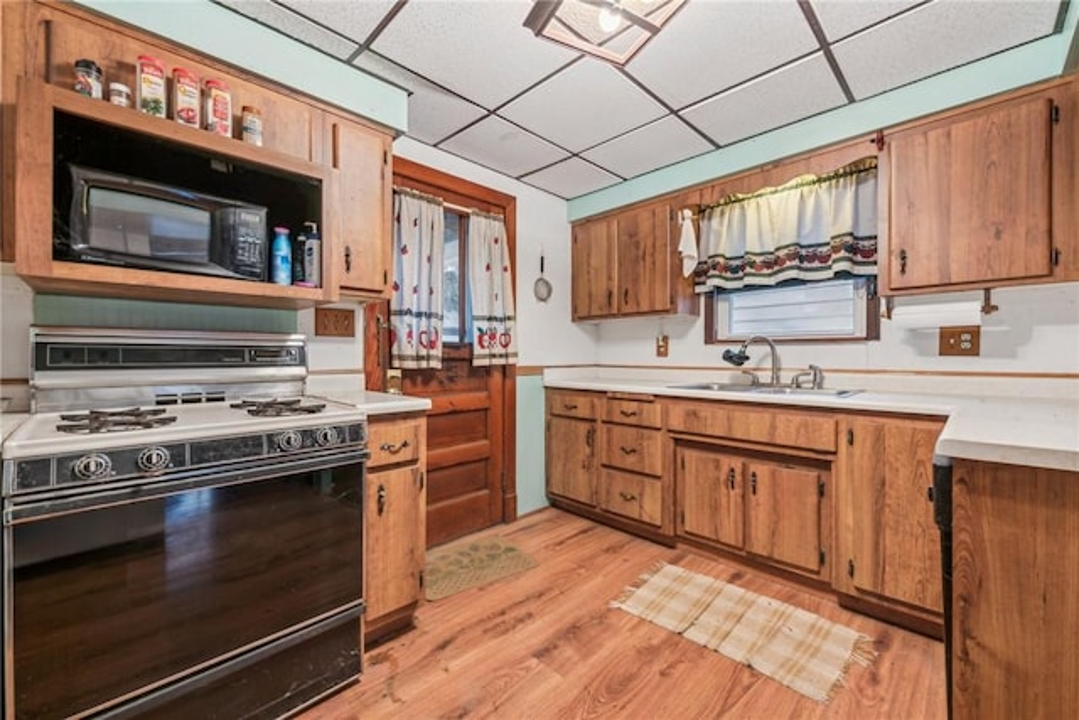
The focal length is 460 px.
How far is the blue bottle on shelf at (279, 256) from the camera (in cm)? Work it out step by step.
Edge pixels: (281, 226), (281, 285)
Real size ≈ 22.1 cm
Size in the image = 285 - 226 = 59 px
Depth = focal length * real size / size in the image = 460 * 22.1 / 59 = 172.3 cm
